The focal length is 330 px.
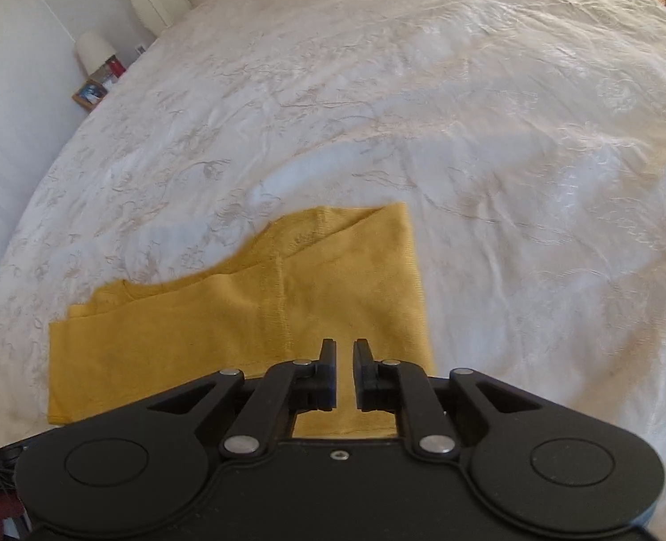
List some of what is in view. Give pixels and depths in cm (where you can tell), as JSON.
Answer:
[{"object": "bedspread", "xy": [515, 157], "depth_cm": 22.5}, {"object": "white lamp", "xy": [93, 51]}]

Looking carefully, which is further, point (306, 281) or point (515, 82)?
point (515, 82)

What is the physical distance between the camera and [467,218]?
220 millimetres

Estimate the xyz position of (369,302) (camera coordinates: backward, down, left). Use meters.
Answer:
(-0.208, 0.020, -0.023)

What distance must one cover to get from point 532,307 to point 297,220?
7.18 inches

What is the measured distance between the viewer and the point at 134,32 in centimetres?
122.9

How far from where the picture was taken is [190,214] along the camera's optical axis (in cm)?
32.7

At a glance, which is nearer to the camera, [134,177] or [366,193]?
[366,193]

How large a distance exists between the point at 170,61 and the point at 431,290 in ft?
3.56

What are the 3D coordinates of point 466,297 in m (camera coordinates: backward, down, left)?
(-0.200, 0.017, -0.085)

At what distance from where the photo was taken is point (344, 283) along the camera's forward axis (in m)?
0.22

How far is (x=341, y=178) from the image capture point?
0.27 metres

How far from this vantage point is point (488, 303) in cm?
19.2

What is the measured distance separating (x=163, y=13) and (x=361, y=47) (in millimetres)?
1481

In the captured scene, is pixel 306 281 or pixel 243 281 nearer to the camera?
pixel 306 281

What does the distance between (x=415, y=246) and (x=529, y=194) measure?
0.10m

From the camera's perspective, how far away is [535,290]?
182mm

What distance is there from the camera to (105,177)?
507 millimetres
